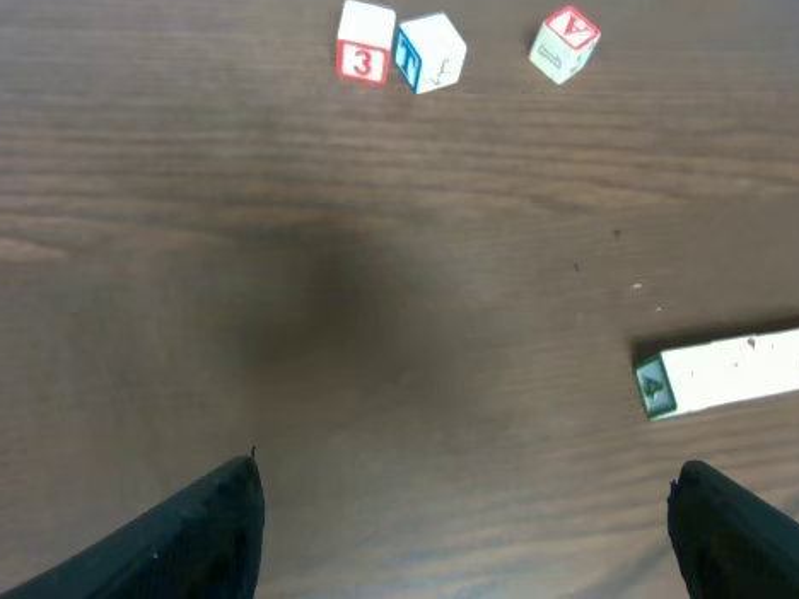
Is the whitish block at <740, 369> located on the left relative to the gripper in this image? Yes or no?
No
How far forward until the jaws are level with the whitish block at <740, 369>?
16.6 cm
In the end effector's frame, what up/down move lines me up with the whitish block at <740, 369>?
Down 8.7 cm
